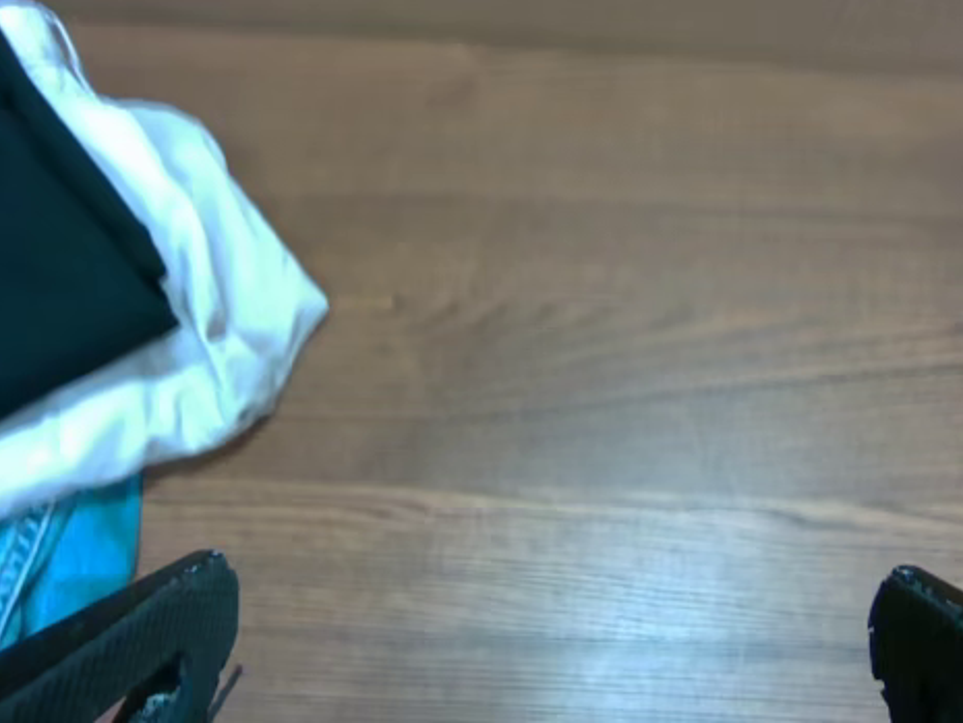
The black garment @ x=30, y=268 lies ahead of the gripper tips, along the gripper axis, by 196 mm.
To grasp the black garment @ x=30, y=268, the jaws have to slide left.
